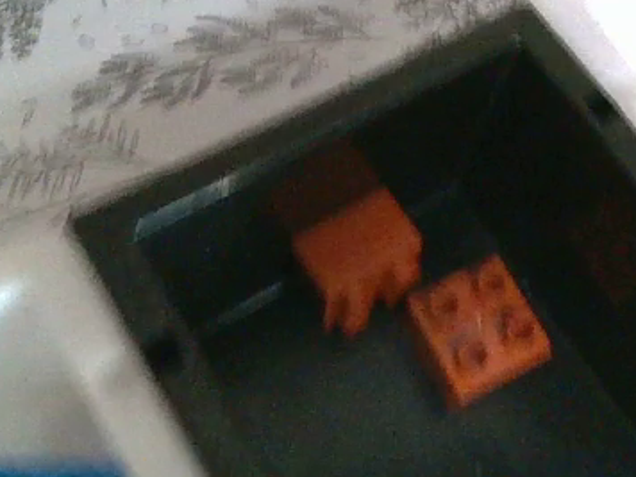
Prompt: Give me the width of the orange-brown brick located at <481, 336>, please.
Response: 3.3 centimetres

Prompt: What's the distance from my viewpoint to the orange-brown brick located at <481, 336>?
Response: 19.9 centimetres

